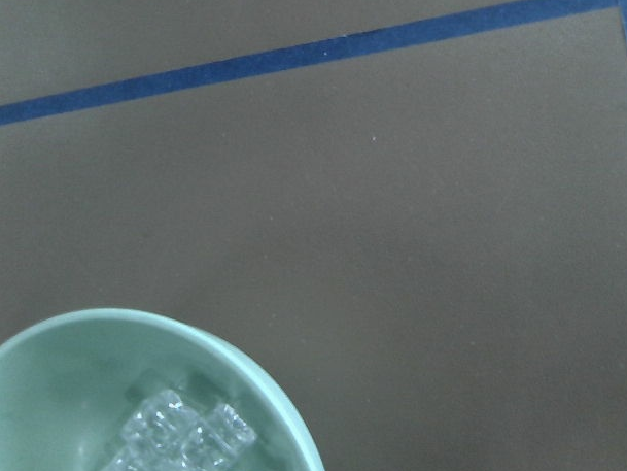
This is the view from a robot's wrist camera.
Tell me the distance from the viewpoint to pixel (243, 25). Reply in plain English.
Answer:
Relative to the camera, pixel (243, 25) sits at a depth of 20.7 cm.
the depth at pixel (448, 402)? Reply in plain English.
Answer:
The camera is separated from pixel (448, 402) by 17.2 cm.
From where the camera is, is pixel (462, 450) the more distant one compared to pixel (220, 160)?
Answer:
no
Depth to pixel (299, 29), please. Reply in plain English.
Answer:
The distance between the lens and pixel (299, 29) is 20.1 cm.
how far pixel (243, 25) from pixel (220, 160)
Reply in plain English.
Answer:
Measured in 3D, the distance from pixel (243, 25) to pixel (220, 160) is 6.1 cm.
